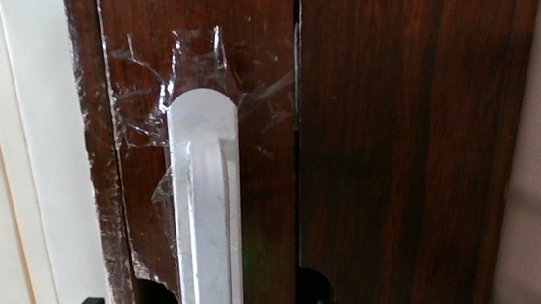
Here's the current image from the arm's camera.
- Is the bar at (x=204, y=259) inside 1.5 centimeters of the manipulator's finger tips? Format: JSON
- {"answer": false}
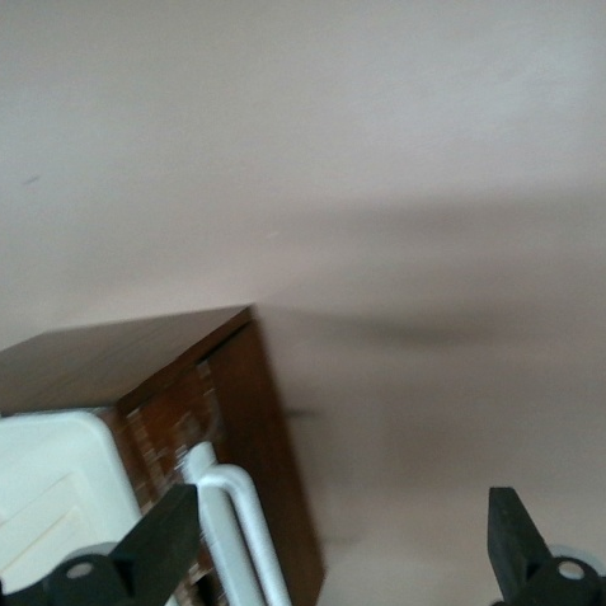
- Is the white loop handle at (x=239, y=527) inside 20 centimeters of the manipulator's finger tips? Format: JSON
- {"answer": false}
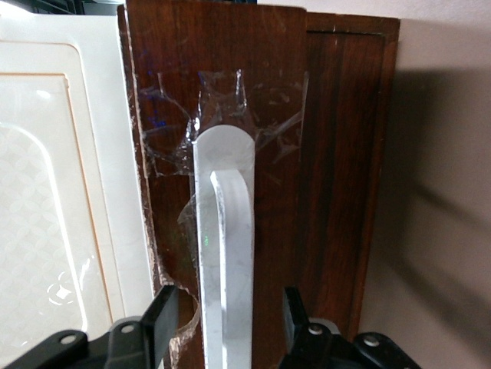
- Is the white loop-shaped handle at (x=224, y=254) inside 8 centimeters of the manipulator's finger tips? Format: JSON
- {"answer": true}
